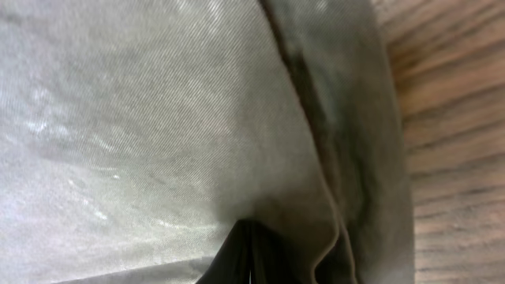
(1) What move in the plane normal to the approach direction makes the tool tip face the grey cloth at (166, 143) head-on?
Options: 1.2 inches to the left / 1.3 inches down | 1.2 inches to the left / 1.3 inches up | 1.2 inches to the right / 1.3 inches down | 1.2 inches to the right / 1.3 inches up
Solution: 1.2 inches to the left / 1.3 inches up
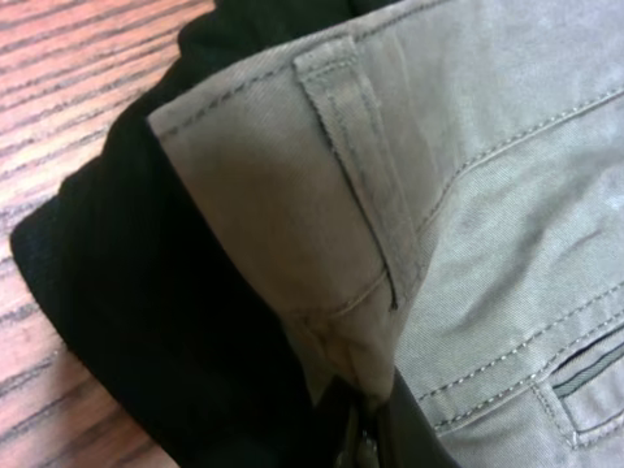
(2) What move in the plane normal to the approach direction makes the tool tip face the grey cloth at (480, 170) head-on?
Options: 1.1 inches to the left / 1.7 inches down | 1.1 inches to the right / 1.7 inches up | 1.1 inches to the right / 1.7 inches down | 1.1 inches to the left / 1.7 inches up
Solution: 1.1 inches to the right / 1.7 inches up
